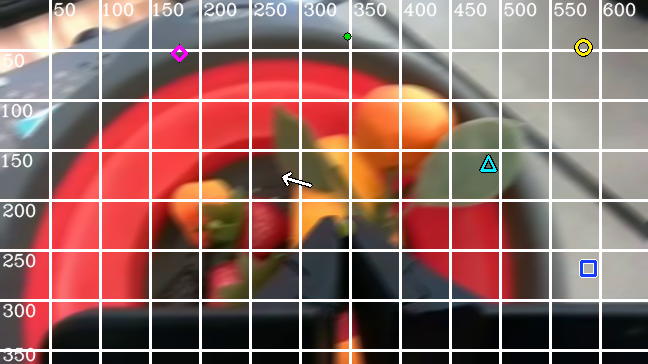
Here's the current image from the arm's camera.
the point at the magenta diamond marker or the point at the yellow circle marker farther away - The point at the yellow circle marker.
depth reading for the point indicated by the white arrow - 20.4 centimetres.
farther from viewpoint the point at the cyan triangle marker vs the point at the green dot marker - The point at the green dot marker.
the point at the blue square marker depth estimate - 125.6 centimetres.
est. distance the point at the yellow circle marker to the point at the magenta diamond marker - 219.9 centimetres.
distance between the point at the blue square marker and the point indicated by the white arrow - 144.2 centimetres.
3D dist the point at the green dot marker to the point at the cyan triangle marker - 8.8 centimetres.
